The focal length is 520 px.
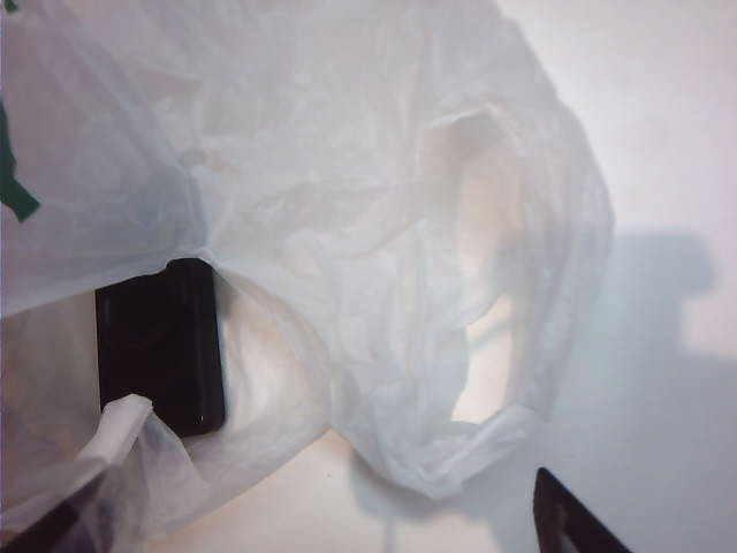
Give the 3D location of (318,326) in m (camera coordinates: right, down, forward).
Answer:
(-0.027, 0.025, 0.251)

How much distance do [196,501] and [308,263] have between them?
130 millimetres

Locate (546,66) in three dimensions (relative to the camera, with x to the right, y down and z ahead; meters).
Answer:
(0.078, -0.095, 0.239)

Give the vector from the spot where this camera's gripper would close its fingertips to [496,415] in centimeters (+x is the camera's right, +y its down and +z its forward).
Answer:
(6.0, 2.2, 12.5)

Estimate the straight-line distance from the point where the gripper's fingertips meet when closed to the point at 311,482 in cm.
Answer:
16.7

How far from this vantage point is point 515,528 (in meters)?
0.22

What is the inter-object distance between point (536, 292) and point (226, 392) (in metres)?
0.16

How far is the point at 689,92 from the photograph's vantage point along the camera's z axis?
21.7 centimetres

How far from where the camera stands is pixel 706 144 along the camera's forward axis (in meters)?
0.21

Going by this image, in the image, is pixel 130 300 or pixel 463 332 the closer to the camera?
pixel 463 332

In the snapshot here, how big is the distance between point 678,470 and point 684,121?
0.14 meters

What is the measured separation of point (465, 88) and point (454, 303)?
10.2 centimetres

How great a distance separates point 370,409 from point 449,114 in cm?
14.2

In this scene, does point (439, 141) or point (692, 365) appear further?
point (439, 141)

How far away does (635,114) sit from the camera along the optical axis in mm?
223

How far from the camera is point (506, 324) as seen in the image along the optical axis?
9.02 inches

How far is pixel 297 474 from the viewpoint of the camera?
25.2cm

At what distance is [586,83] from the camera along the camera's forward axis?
232 millimetres

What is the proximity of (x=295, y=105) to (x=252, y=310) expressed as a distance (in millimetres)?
111

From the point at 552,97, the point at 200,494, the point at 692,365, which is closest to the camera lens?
the point at 692,365

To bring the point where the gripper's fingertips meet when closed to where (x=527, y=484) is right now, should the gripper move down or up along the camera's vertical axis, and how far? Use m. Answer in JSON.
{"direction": "down", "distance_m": 0.049}

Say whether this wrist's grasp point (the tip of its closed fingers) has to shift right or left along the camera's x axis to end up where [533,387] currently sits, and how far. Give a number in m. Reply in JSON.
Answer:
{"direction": "right", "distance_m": 0.076}

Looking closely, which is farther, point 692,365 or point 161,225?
point 161,225

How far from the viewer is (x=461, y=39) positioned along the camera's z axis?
0.26 meters

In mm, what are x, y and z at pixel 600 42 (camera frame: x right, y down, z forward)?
(99, -103, 232)

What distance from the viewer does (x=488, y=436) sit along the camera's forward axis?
22.2 cm

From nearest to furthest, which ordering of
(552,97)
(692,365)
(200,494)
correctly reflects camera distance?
(692,365) < (552,97) < (200,494)
